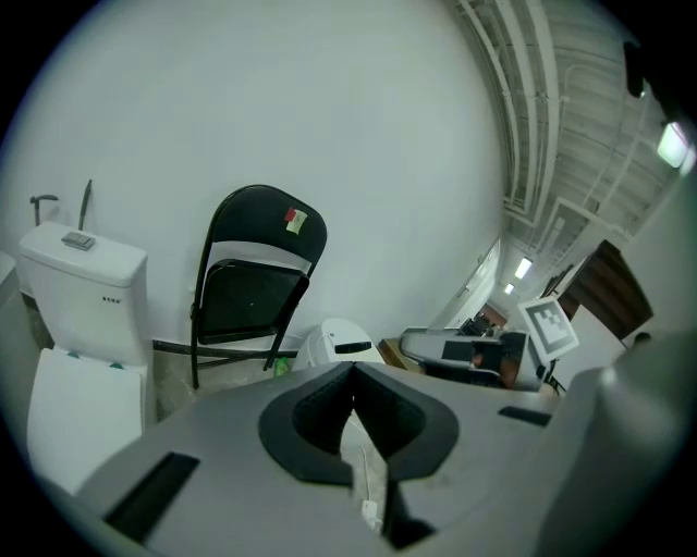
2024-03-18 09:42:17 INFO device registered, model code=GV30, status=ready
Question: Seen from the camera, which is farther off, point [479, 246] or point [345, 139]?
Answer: Point [479, 246]

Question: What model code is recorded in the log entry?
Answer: GV30

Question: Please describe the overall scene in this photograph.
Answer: The photograph is a wide-angle view of an indoor space with a plain pale wall and exposed pipes along the ceiling. A white toilet stands on the left, with a black folding chair beside it against the wall. A grey gripper with black fingers occupies the foreground, and various items, including a panel with a black and white square pattern, appear on the right.

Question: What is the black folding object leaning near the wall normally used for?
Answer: Sitting on.

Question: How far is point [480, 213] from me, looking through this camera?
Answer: Around 1.450m

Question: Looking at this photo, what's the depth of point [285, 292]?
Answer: Around 0.719m

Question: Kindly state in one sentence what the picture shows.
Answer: The picture shows a fisheye view past a gripper towards a room containing a white toilet, a black folding chair and assorted items along a pale wall.

